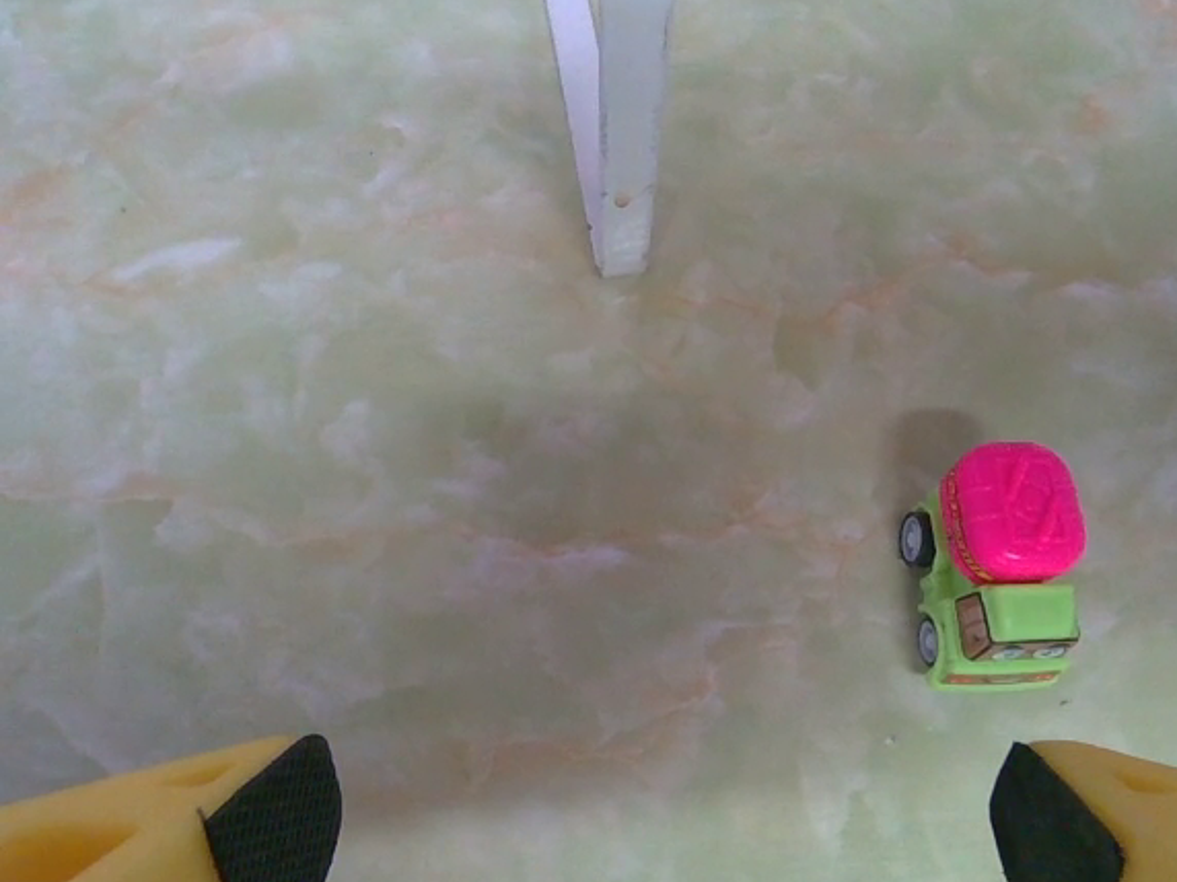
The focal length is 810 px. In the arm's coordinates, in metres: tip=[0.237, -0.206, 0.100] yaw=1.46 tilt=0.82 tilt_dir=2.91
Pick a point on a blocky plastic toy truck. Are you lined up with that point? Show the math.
Blocky plastic toy truck: at (994, 537)
Where the gripper would land if it went straight down: (619, 727)
Offset right in the picture ≈ 0.072 m
Offset up in the picture ≈ 0.037 m
Picture right, in the arm's axes = (cos(yaw), sin(yaw)) = (cos(1.46), sin(1.46)) = (0.111, 0.994)
Picture up, in the arm's axes = (-sin(yaw), cos(yaw)) = (-0.994, 0.111)
Move = offset right × picture right + offset up × picture up = 0.072 × (0.111, 0.994) + 0.037 × (-0.994, 0.111) = (-0.029, 0.076) m
Target = tip + move = (0.237, -0.206) + (-0.029, 0.076) = (0.208, -0.130) m
Length of the move = √((-0.029)² + 0.076²) = 0.081 m
Lined up (within 0.02 m)? 0.081 ≥ 0.02, so no
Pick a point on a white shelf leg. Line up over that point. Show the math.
White shelf leg: at (614, 75)
Where the gripper would land if it went straight down: (619, 727)
Offset right in the picture ≈ -0.009 m
Offset up in the picture ≈ 0.106 m
Picture right, in the arm's axes = (cos(yaw), sin(yaw)) = (cos(1.46), sin(1.46)) = (0.111, 0.994)
Picture up, in the arm's axes = (-sin(yaw), cos(yaw)) = (-0.994, 0.111)
Move = offset right × picture right + offset up × picture up = -0.009 × (0.111, 0.994) + 0.106 × (-0.994, 0.111) = (-0.106, 0.003) m
Target = tip + move = (0.237, -0.206) + (-0.106, 0.003) = (0.131, -0.203) m
Length of the move = √((-0.106)² + 0.003²) = 0.106 m
Lined up to begin with (within 0.02 m)? 0.106 ≥ 0.02, so no
